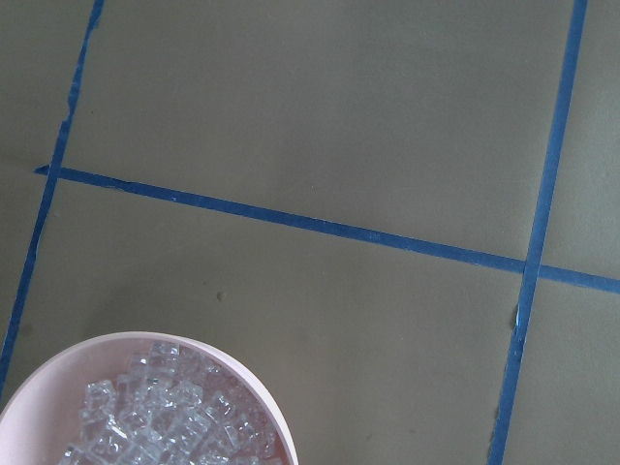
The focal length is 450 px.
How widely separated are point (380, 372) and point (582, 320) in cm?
15.7

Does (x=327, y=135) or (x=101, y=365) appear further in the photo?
(x=327, y=135)

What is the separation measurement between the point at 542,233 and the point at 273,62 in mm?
258

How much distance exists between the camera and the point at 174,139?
383mm

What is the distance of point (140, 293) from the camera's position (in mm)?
375

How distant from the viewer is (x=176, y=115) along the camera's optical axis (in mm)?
385

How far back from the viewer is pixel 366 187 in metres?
0.362

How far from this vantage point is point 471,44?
36.3 cm

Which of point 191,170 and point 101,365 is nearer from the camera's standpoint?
point 101,365

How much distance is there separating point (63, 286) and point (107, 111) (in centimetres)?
15.6

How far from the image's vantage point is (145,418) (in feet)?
1.052

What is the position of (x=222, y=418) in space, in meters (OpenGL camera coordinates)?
(-0.062, -0.132, -0.314)

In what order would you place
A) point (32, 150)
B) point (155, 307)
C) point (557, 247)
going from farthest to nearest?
1. point (32, 150)
2. point (155, 307)
3. point (557, 247)

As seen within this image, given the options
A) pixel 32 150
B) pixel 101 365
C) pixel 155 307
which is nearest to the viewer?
pixel 101 365

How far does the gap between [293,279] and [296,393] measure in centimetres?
9.0

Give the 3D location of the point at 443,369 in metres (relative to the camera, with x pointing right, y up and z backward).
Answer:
(0.101, -0.106, -0.344)

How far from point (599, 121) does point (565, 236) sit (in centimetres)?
9.4

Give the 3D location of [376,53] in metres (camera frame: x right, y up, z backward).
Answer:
(0.054, 0.147, -0.371)

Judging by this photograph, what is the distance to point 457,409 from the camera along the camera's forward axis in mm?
340

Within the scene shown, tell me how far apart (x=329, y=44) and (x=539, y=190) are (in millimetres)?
206

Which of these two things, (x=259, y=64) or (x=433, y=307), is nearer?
(x=433, y=307)

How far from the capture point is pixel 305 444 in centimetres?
35.0

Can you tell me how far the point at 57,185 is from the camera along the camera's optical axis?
15.42 inches
